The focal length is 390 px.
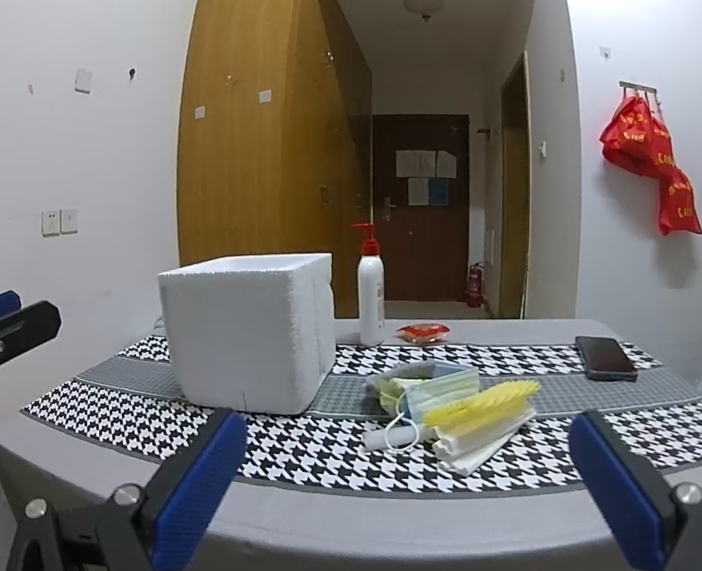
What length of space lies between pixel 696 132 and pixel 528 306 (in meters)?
1.429

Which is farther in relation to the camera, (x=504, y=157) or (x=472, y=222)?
(x=472, y=222)

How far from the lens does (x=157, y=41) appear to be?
1.390m

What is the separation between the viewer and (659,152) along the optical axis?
1.093 m

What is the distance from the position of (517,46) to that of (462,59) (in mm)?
1428

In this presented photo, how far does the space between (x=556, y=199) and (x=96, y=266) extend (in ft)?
6.695

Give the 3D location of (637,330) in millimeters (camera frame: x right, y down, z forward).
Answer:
(1251, 192, 1341)

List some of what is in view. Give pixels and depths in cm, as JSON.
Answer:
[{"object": "blue face mask", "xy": [444, 389], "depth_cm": 38.4}, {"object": "red packet", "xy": [423, 333], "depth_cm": 62.3}, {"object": "houndstooth table runner", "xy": [312, 439], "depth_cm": 36.4}, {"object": "white pump bottle", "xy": [371, 291], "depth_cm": 61.6}, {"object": "white cloth", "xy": [469, 448], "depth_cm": 30.9}, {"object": "yellow sponge cloth", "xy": [488, 404], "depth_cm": 31.8}]

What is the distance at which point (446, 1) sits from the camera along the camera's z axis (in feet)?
7.211

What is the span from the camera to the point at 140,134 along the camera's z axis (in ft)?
4.740

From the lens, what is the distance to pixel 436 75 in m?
3.735

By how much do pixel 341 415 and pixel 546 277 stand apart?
1.725 meters

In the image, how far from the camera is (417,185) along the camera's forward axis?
13.138 ft

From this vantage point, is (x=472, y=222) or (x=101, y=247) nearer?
(x=101, y=247)

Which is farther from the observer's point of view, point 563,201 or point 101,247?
point 563,201

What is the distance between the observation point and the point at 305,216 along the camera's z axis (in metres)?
2.034

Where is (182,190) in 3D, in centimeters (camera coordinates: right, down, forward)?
(-85.9, -47.5, 177.3)

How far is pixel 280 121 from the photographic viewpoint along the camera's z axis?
161.8 cm
